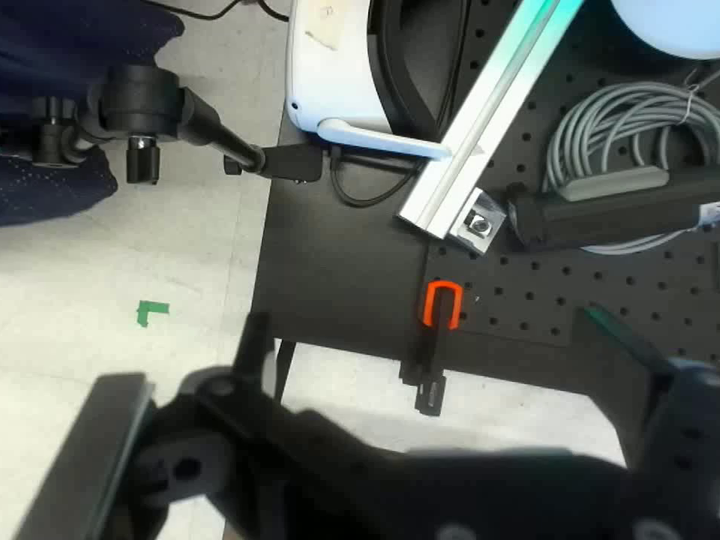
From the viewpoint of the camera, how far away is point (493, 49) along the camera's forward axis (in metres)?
0.49

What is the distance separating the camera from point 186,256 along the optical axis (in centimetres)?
128.9

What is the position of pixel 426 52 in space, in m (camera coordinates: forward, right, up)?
(0.490, 0.058, 0.193)

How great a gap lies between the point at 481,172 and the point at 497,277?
9.3 cm

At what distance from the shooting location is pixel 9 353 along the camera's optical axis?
1307 millimetres

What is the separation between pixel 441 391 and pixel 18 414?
1.27 metres

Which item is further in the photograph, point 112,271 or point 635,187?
point 112,271

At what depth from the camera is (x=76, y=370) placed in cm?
130.6

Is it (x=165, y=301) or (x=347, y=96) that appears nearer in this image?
(x=347, y=96)

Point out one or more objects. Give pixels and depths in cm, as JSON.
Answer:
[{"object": "clamp", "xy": [428, 368], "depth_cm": 45.7}, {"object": "bench", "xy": [340, 263], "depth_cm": 49.4}]

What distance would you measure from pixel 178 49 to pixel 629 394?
1.48 metres

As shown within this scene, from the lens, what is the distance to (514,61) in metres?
0.46

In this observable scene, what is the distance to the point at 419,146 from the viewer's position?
1.465ft

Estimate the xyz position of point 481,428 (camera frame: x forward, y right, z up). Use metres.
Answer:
(1.193, 0.260, -0.340)

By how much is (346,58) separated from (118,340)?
109.0 centimetres

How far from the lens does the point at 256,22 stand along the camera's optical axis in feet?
4.52

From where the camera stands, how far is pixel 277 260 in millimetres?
495
